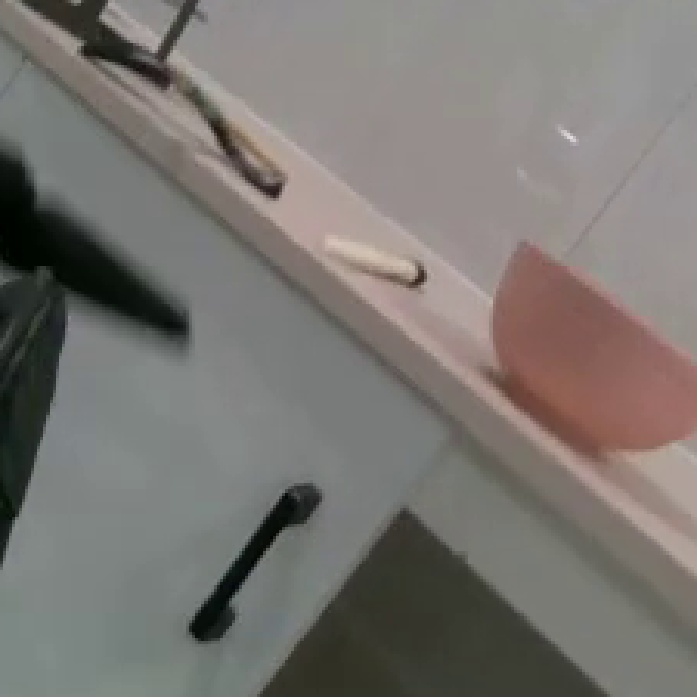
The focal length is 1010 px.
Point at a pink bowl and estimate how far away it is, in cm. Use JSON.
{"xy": [602, 379], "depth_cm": 50.7}
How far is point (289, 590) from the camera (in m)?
0.53
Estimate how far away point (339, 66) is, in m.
1.28
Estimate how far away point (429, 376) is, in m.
0.50
